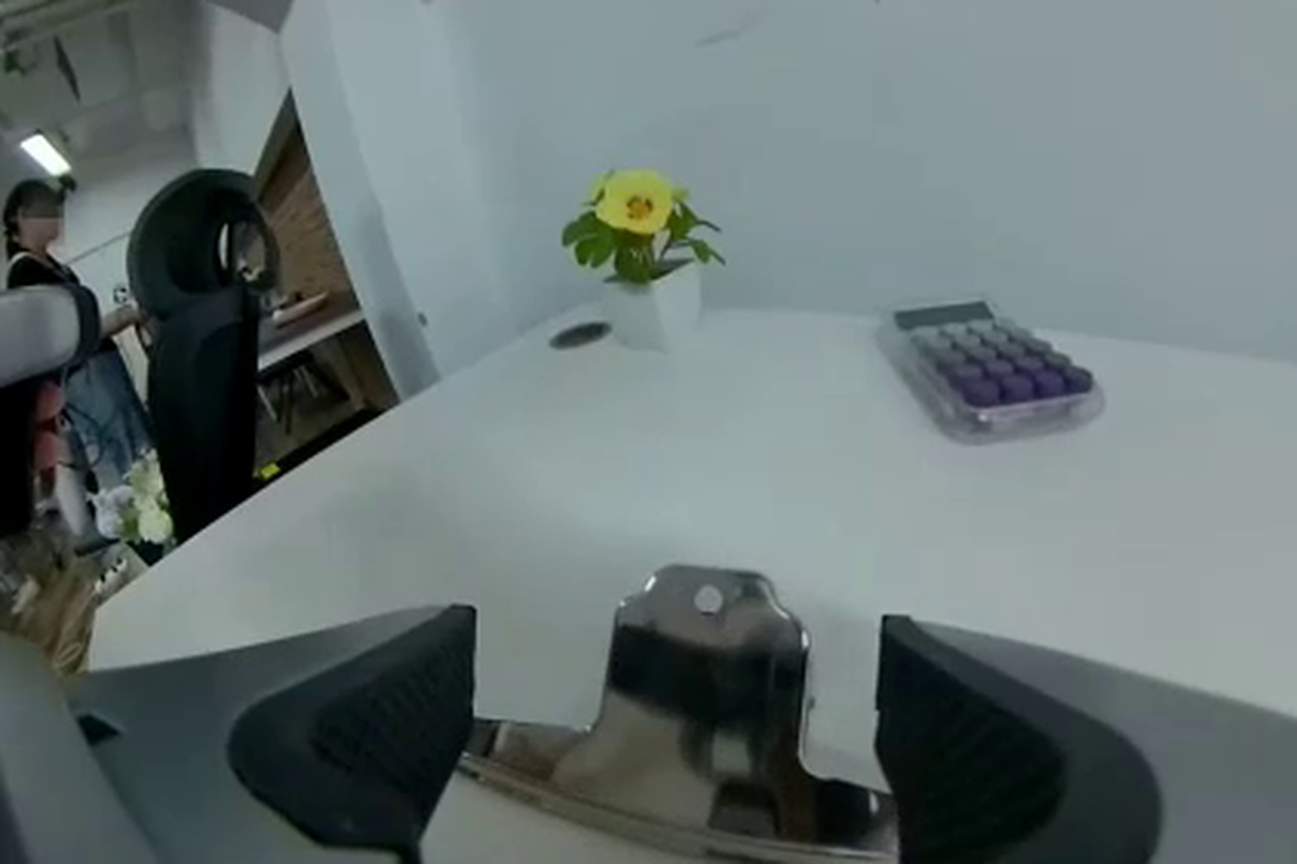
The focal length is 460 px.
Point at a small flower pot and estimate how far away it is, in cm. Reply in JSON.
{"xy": [659, 315], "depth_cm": 39.1}
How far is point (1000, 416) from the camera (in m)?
0.214
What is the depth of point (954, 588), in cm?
15.6
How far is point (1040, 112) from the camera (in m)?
0.307
